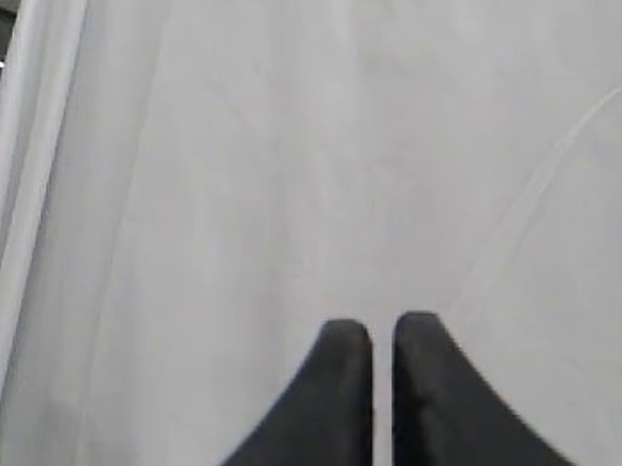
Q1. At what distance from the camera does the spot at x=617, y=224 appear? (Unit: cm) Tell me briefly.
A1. Its depth is about 70.3cm.

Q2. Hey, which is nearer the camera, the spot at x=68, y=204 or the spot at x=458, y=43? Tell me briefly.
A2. The spot at x=458, y=43, by the look of it.

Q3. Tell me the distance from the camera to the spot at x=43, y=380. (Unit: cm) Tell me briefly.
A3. Looks like 96.4cm.

